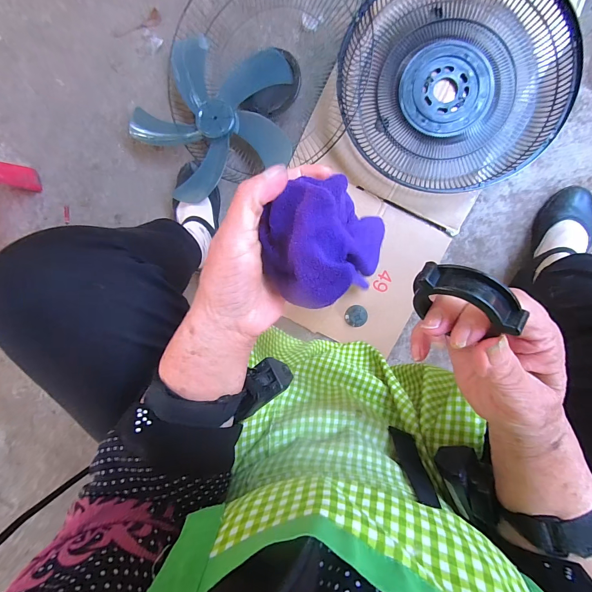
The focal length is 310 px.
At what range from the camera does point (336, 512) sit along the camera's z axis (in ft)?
0.583

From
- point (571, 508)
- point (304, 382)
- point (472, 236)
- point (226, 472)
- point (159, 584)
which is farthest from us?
point (472, 236)

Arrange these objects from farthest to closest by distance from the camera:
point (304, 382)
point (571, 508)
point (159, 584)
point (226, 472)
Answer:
point (304, 382) > point (226, 472) > point (571, 508) > point (159, 584)

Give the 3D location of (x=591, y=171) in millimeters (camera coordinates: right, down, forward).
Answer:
(568, -238, 560)

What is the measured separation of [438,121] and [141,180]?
628 mm

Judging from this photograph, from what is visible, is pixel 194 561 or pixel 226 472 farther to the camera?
pixel 226 472

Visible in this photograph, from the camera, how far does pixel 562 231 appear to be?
521mm

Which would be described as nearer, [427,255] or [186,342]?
[186,342]

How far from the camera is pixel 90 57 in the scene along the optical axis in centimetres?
67.3

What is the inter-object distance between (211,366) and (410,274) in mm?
505

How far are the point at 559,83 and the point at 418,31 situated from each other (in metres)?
0.273

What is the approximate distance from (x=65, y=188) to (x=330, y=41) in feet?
2.122

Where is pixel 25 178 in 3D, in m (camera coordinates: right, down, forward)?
(-0.579, -0.254, 0.693)

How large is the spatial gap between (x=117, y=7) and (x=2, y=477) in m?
1.158

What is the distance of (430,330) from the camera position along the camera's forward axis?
0.159 m

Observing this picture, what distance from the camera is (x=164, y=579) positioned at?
157 millimetres

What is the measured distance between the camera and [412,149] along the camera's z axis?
0.597 metres

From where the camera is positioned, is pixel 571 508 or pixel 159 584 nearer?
pixel 159 584

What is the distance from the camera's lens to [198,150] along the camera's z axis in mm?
643

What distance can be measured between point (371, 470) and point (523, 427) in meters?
0.148

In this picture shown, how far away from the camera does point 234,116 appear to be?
23.95 inches

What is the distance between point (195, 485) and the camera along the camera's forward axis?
9.68 inches

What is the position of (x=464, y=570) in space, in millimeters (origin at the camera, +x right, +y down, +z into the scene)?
(96, 156, 169)
